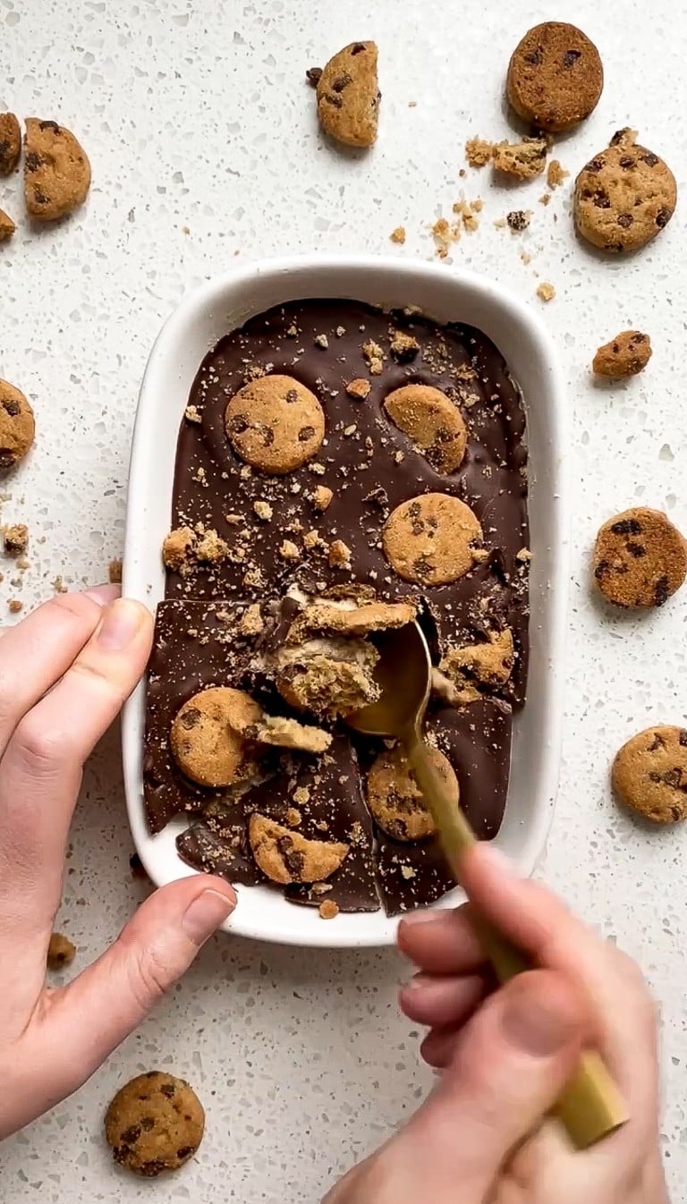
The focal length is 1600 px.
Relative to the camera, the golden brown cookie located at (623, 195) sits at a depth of 47.4 centimeters.
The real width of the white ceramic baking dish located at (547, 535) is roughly 12.2 centimeters.
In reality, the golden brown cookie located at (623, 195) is 3.1 centimeters wide.
